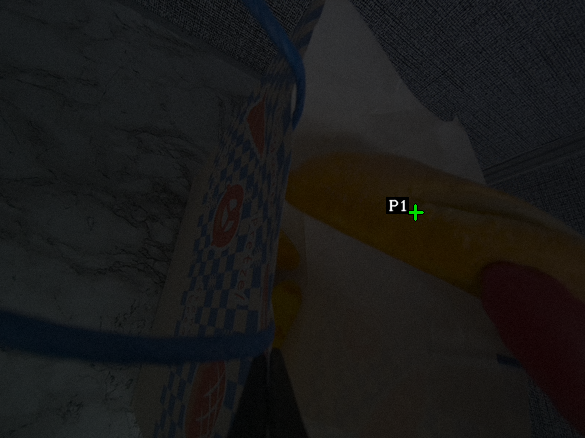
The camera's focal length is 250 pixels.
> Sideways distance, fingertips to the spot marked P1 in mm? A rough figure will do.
94 mm right
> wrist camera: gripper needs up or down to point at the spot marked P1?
Up
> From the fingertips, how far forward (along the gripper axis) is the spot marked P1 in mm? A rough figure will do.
72 mm
